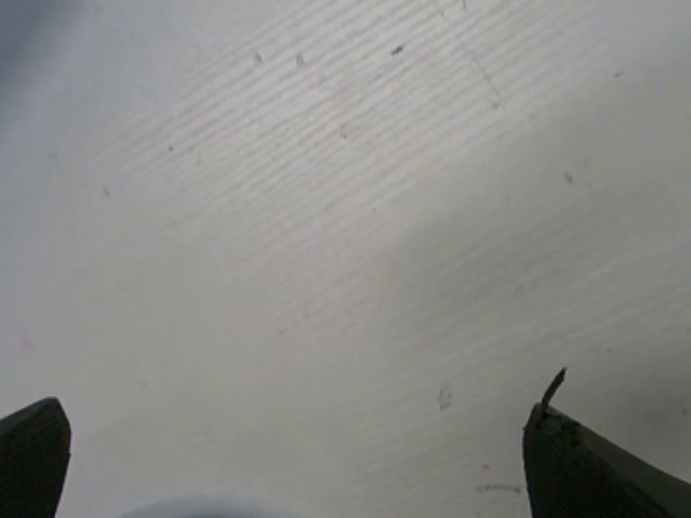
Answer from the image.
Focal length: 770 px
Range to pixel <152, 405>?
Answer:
31.3 cm
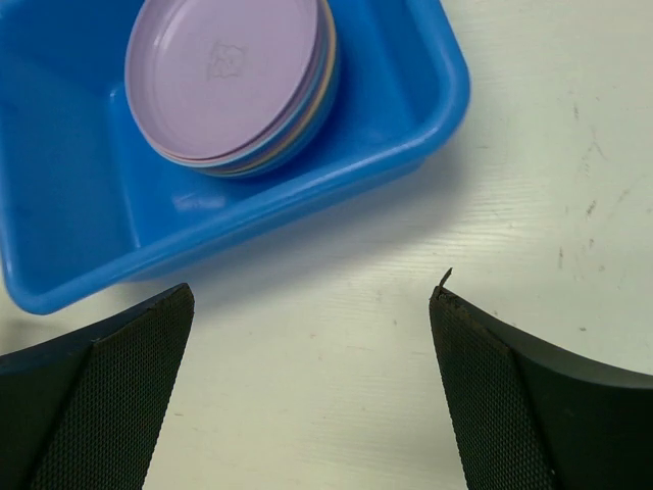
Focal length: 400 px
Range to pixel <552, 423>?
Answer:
6.9 cm
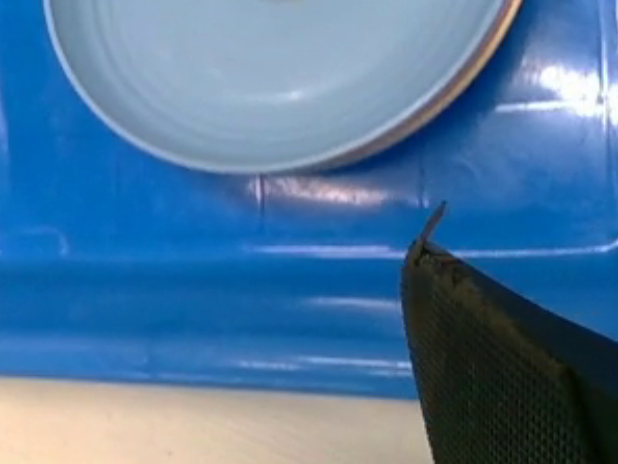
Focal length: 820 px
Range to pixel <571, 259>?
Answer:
35.0 cm
